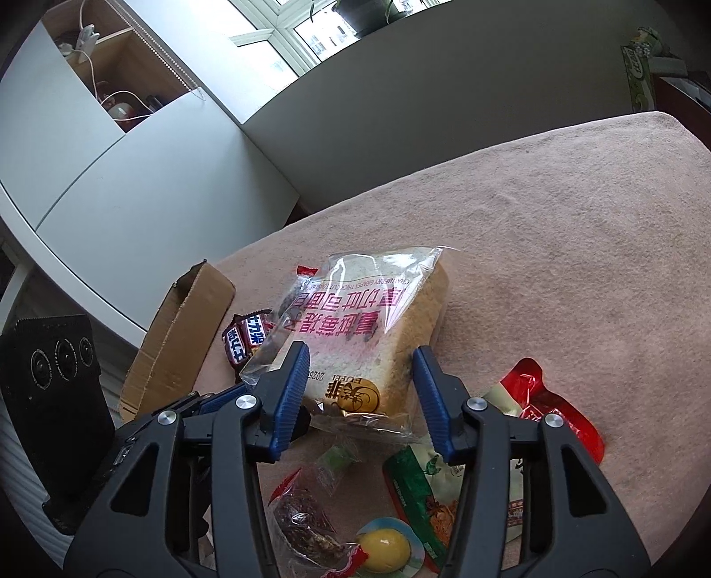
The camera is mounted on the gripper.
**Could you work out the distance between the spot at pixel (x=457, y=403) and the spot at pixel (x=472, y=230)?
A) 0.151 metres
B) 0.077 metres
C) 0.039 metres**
A) 0.151 metres

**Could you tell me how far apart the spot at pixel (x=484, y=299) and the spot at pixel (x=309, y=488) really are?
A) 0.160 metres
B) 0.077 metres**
A) 0.160 metres

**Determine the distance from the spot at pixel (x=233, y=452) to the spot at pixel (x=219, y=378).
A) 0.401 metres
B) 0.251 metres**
B) 0.251 metres

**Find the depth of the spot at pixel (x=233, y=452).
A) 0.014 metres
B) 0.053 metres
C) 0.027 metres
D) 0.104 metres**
B) 0.053 metres

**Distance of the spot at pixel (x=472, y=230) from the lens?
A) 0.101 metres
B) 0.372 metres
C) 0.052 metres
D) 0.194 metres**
D) 0.194 metres

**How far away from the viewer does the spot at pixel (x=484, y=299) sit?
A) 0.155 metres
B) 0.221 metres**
A) 0.155 metres

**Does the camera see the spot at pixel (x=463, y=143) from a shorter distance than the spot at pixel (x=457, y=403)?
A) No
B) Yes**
A) No

